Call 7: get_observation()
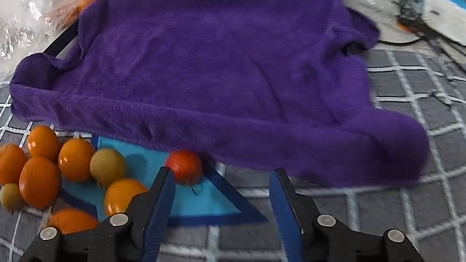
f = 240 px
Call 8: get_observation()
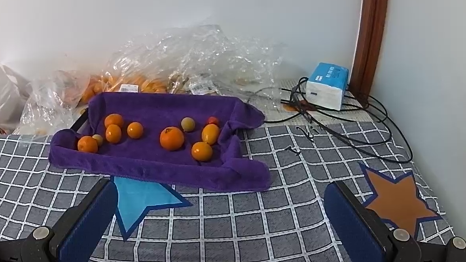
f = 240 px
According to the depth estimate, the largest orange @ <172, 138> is 406 mm from the camera.
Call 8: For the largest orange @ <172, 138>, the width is 44 mm.
